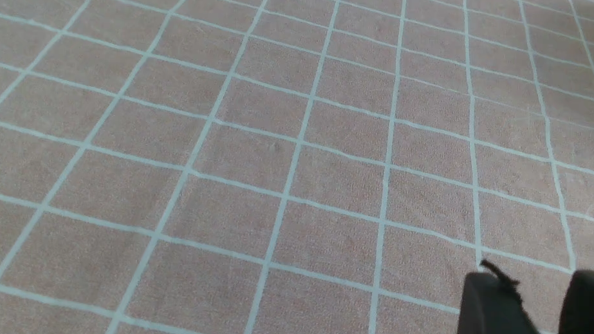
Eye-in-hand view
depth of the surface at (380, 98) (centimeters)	34.5
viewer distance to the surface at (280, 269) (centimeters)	24.8
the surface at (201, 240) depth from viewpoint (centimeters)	25.0
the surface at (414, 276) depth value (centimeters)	25.9
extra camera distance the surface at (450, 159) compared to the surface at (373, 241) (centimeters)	5.1
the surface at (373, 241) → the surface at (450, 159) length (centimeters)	8.1
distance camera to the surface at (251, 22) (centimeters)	37.4
